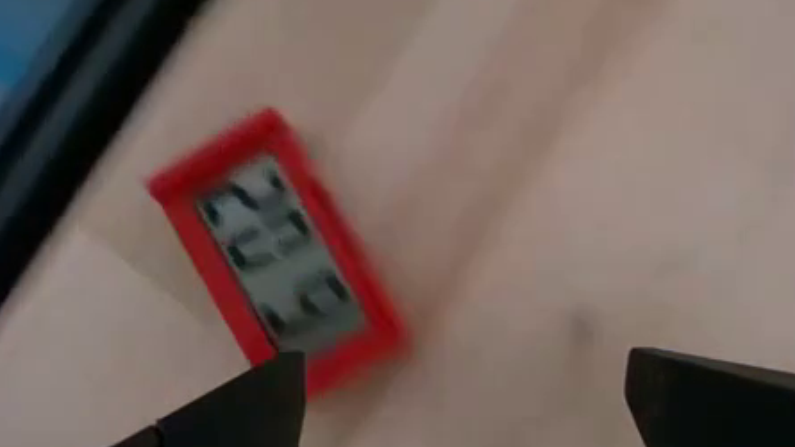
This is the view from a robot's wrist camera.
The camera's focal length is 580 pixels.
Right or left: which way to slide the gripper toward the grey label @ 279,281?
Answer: left
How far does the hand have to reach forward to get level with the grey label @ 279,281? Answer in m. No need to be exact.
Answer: 0.03 metres
